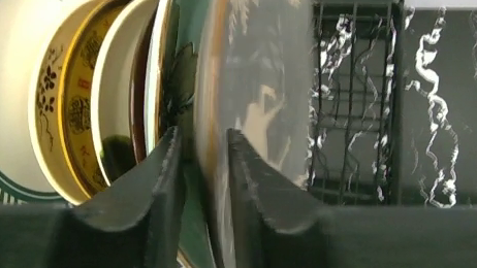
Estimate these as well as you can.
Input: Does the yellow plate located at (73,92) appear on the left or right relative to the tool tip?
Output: Left.
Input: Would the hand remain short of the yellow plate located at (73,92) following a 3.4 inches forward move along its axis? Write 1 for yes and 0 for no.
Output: 0
